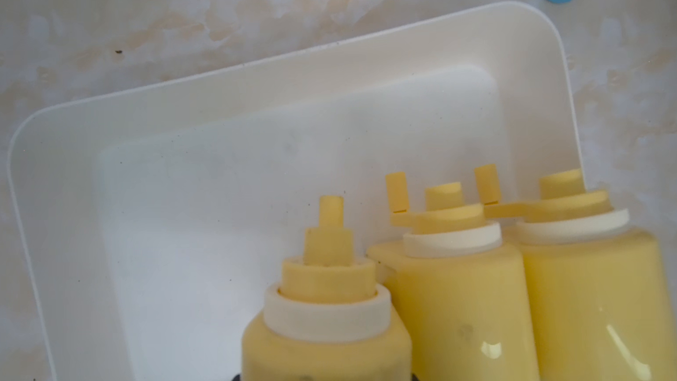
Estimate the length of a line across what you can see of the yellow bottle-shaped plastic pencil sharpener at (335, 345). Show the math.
Real size ≈ 4.3 cm
Edges: (242, 345), (411, 346)
Apparent size = √((411 - 242)² + (346 - 345)²) = 169 px
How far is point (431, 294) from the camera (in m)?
0.10
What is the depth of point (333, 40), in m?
0.18
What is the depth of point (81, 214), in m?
0.17
